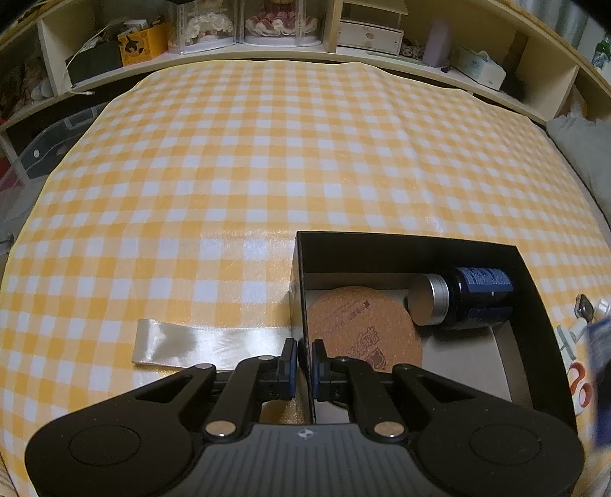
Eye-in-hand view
[request] What is the depth value of the round cork coaster at x=363, y=325 (centimeters)?
[reply] 21.2 centimetres
[request] If I'm looking through this camera, how far away is the black open box at x=530, y=306 (centimeters)?
[reply] 18.3 centimetres
[request] Say which is more distant from the camera: the surface at x=383, y=279 or the cream satin ribbon at x=206, y=344.
[reply] the surface at x=383, y=279
[request] Say the depth of the silver lid at x=429, y=299. Answer in centimeters.
[reply] 19.7 centimetres
